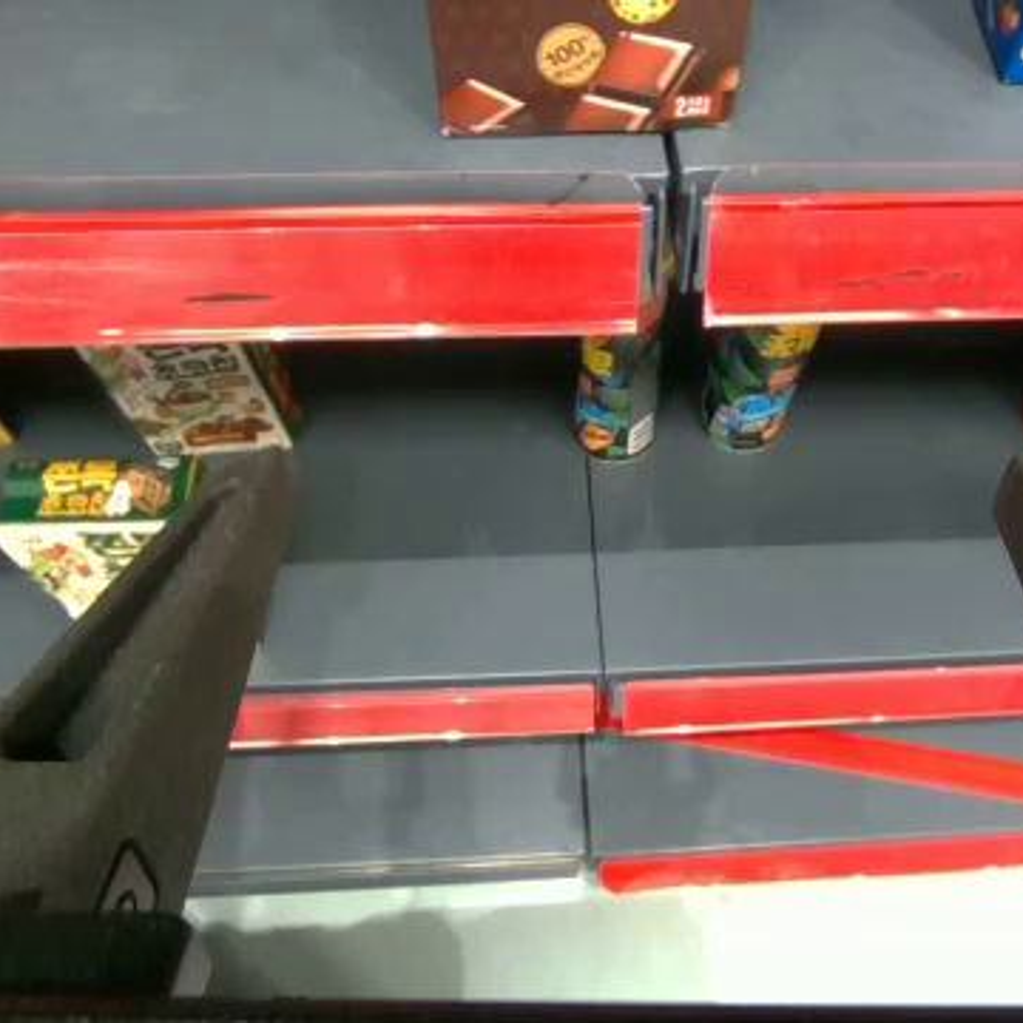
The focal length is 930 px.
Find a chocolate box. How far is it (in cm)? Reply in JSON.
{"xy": [552, 66], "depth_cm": 26.8}
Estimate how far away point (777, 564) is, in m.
0.638
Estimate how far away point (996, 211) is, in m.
0.282
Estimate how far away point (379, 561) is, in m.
0.631
